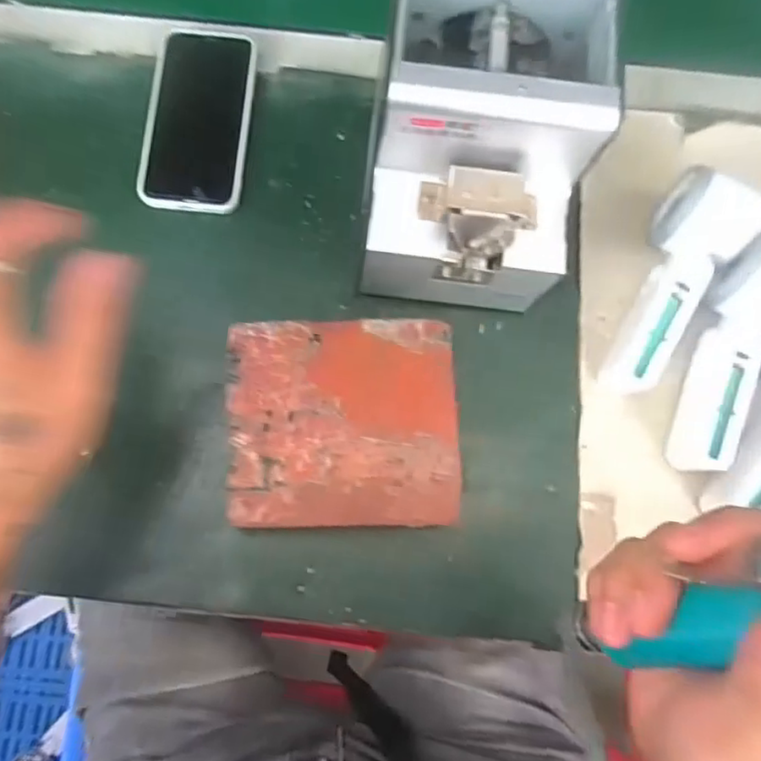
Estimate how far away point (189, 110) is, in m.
0.460
